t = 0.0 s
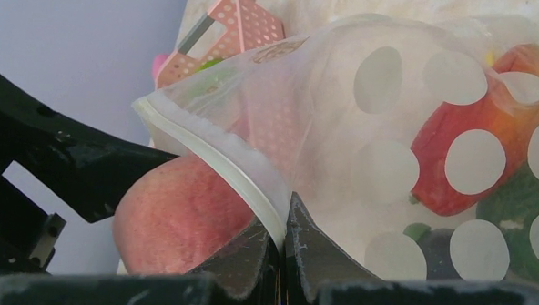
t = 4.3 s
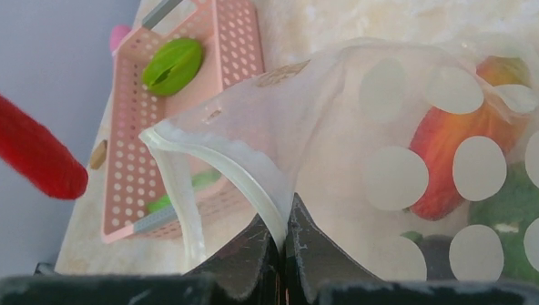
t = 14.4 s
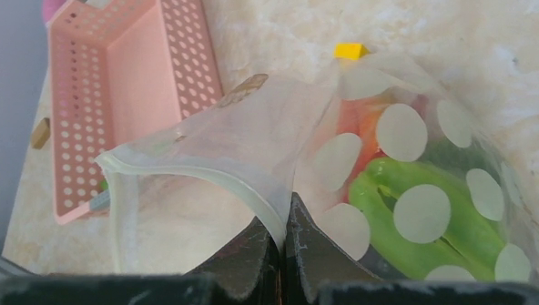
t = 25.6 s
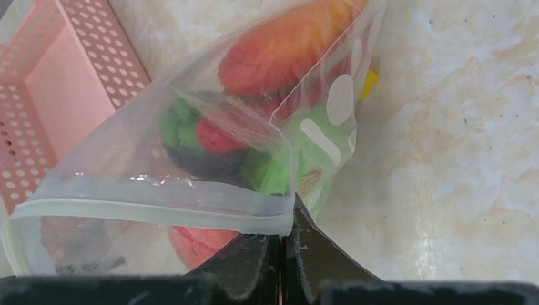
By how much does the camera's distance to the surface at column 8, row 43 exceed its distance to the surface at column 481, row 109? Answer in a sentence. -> Depth-wise, the surface at column 8, row 43 exceeds the surface at column 481, row 109 by 21.8 cm.
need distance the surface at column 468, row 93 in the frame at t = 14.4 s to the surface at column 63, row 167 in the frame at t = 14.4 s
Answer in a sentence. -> The surface at column 63, row 167 in the frame at t = 14.4 s lies at a distance from the surface at column 468, row 93 in the frame at t = 14.4 s of about 43.4 cm.
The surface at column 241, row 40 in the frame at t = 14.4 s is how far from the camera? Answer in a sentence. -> From where the picture was taken, the surface at column 241, row 40 in the frame at t = 14.4 s is about 44.4 cm away.
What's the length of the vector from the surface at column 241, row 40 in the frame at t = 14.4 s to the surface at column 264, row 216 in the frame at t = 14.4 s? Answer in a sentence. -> The distance of the surface at column 241, row 40 in the frame at t = 14.4 s from the surface at column 264, row 216 in the frame at t = 14.4 s is about 36.1 cm.
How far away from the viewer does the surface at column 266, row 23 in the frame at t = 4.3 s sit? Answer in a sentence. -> The distance between the lens and the surface at column 266, row 23 in the frame at t = 4.3 s is 49.7 cm.
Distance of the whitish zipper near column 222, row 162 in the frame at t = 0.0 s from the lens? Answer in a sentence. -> The camera sees the whitish zipper near column 222, row 162 in the frame at t = 0.0 s at a depth of 13.3 cm.
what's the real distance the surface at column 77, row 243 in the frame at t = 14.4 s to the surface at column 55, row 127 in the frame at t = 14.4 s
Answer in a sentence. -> The real-world distance between the surface at column 77, row 243 in the frame at t = 14.4 s and the surface at column 55, row 127 in the frame at t = 14.4 s is approximately 17.2 cm.
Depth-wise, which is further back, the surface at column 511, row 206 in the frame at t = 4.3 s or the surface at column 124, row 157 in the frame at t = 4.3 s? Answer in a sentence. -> As for the surface at column 511, row 206 in the frame at t = 4.3 s and the surface at column 124, row 157 in the frame at t = 4.3 s, the farther away is the surface at column 124, row 157 in the frame at t = 4.3 s.
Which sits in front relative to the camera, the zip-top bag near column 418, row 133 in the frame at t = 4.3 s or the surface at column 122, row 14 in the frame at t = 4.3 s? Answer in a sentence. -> Looking at the zip-top bag near column 418, row 133 in the frame at t = 4.3 s and the surface at column 122, row 14 in the frame at t = 4.3 s, what sits nearer the lens is the zip-top bag near column 418, row 133 in the frame at t = 4.3 s.
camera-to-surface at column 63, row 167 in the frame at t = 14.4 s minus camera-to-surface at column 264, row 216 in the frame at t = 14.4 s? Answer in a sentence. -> Subtracting the depth of the surface at column 264, row 216 in the frame at t = 14.4 s from that of the surface at column 63, row 167 in the frame at t = 14.4 s gives 35.5 cm.
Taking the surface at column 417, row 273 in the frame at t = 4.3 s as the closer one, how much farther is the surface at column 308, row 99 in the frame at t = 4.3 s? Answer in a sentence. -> With the surface at column 417, row 273 in the frame at t = 4.3 s set to zero depth, the surface at column 308, row 99 in the frame at t = 4.3 s sits at 2.5 cm.
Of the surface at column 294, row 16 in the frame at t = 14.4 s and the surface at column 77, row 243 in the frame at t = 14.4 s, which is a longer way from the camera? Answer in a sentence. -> Between the surface at column 294, row 16 in the frame at t = 14.4 s and the surface at column 77, row 243 in the frame at t = 14.4 s, the greater distance from the camera belongs to the surface at column 77, row 243 in the frame at t = 14.4 s.
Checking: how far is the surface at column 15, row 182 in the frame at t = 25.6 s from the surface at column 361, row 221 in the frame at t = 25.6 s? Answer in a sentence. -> Measured point to point, the surface at column 15, row 182 in the frame at t = 25.6 s and the surface at column 361, row 221 in the frame at t = 25.6 s are 40.5 cm apart.
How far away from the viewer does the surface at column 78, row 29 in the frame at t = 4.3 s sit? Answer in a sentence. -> Looking through the camera, the surface at column 78, row 29 in the frame at t = 4.3 s is about 75.5 cm away.
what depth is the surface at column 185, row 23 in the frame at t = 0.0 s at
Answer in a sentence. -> From the lens, the surface at column 185, row 23 in the frame at t = 0.0 s is about 80.4 cm away.
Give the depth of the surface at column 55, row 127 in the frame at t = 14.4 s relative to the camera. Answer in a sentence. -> In camera coordinates, the surface at column 55, row 127 in the frame at t = 14.4 s has a depth of 48.6 cm.
